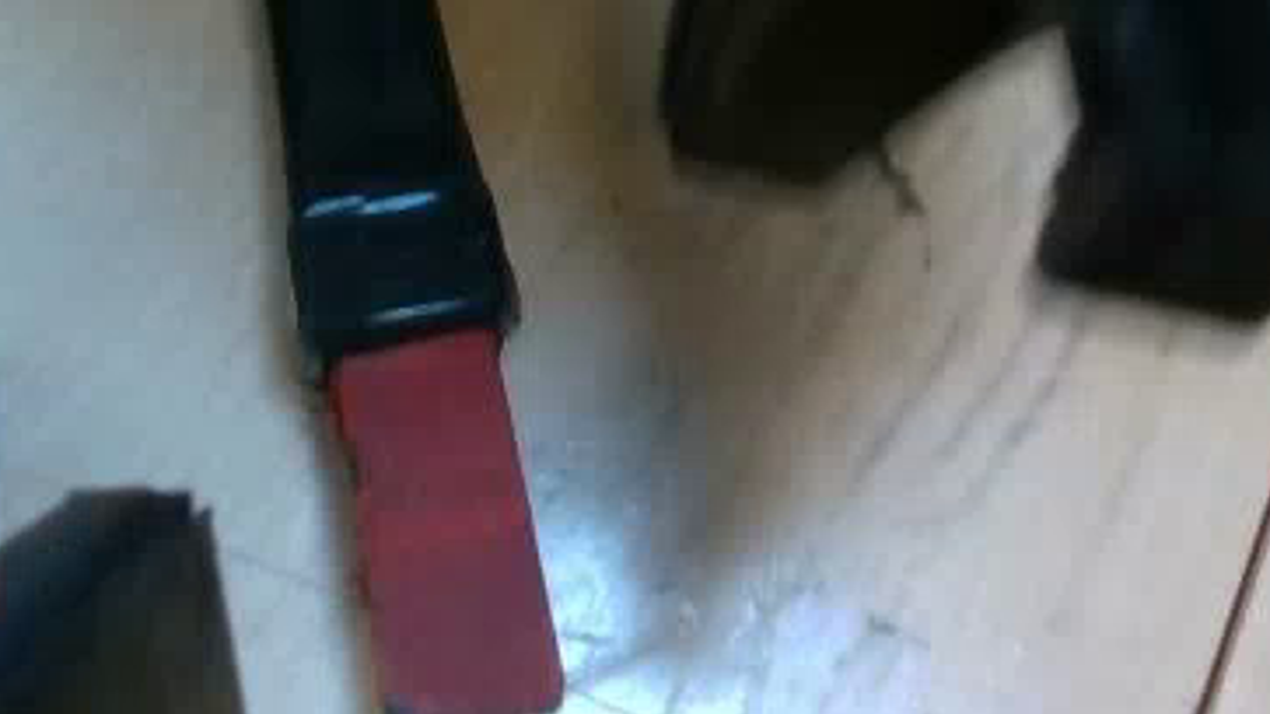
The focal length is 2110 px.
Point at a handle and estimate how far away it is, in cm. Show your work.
Pixel: (397, 229)
Edges: (277, 103), (449, 72)
Apparent span = sqrt((449 - 277)**2 + (103 - 72)**2) = 175 px
Real span ~ 2.1 cm
Distance = focal length * real span / apparent span = 2110 * 2.1 / 175 = 25.3 cm
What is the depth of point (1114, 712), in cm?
28.9
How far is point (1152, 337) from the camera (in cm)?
30.9
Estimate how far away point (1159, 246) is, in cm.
16.5
